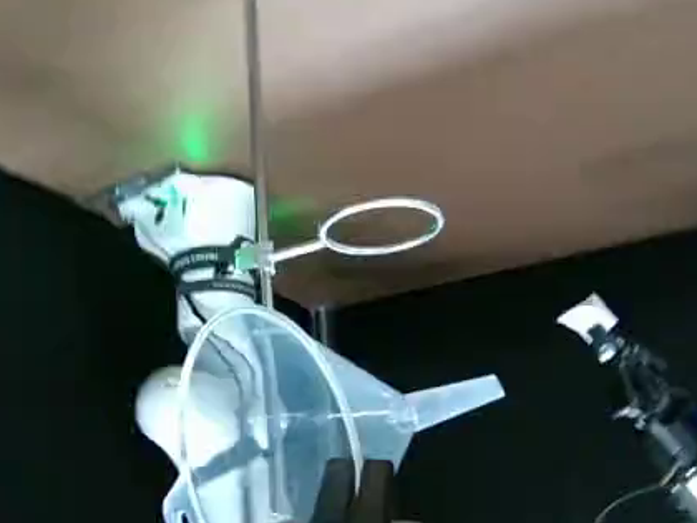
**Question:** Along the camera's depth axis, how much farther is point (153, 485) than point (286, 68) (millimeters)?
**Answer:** Estimated 232 mm.

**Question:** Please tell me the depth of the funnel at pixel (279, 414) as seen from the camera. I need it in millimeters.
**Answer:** Maybe 232 mm.

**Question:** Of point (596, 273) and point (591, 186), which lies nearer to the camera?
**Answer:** Point (591, 186), I think.

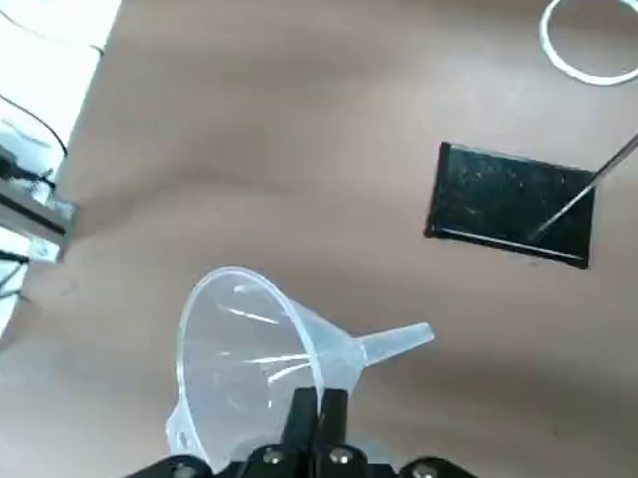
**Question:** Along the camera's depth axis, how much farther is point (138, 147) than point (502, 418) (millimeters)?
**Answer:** Estimated 132 mm.

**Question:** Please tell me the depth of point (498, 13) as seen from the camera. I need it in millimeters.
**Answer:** Maybe 733 mm.

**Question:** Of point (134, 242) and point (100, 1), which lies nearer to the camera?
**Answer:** Point (134, 242), I think.

